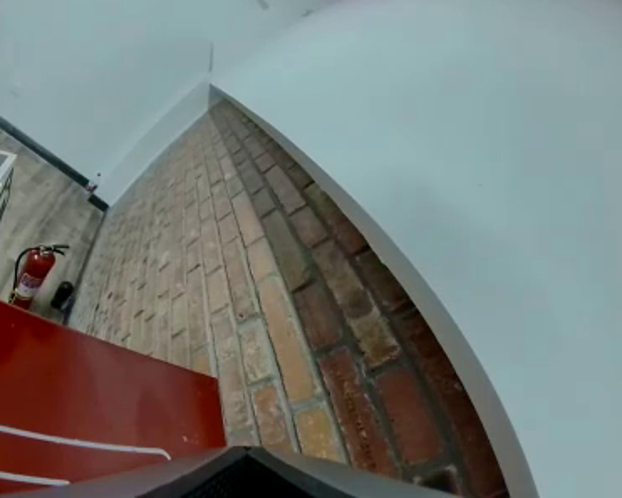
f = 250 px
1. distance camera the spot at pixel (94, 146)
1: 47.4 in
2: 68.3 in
2: 68.3 in
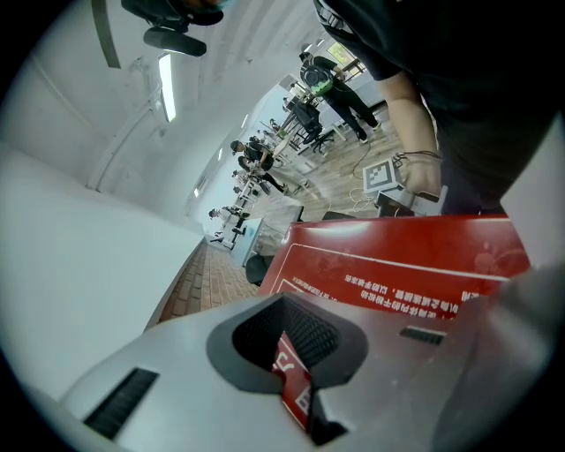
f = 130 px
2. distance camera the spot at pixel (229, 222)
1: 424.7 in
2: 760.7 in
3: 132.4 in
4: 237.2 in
3: 132.4 in
